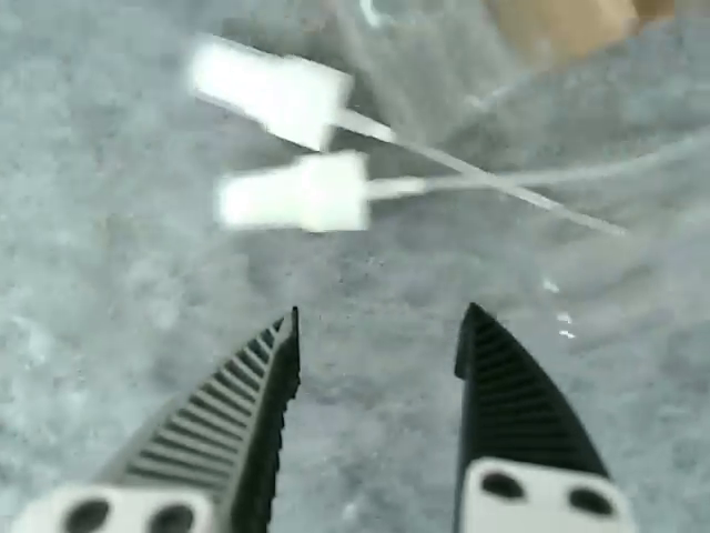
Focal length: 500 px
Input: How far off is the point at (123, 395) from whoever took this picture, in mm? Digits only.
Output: 166
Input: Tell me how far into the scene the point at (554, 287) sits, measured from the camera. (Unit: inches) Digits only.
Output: 6.1
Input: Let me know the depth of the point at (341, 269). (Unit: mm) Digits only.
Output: 155
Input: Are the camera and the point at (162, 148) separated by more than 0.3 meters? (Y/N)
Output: N
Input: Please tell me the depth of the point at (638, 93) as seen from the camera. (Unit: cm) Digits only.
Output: 14.3
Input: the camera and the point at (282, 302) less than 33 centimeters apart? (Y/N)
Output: Y
